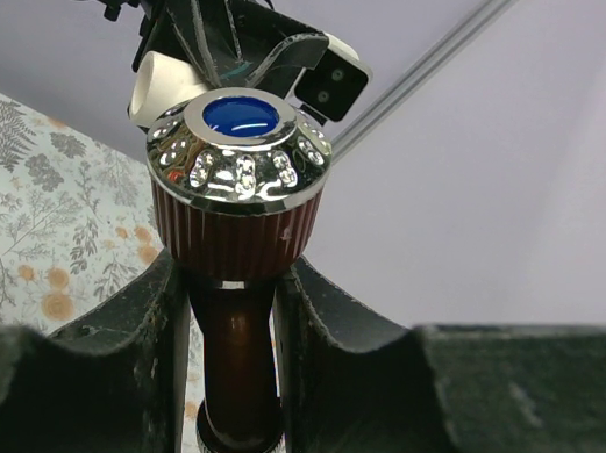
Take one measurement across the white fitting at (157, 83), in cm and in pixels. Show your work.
Actual size ≈ 3.2 cm
Opposite edges: (131, 100), (188, 64)
Apparent size = √((188 - 131)² + (100 - 64)²) = 67 px
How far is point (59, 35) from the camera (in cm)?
73.0
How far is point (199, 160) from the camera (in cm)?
8.6
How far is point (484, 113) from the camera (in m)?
0.74
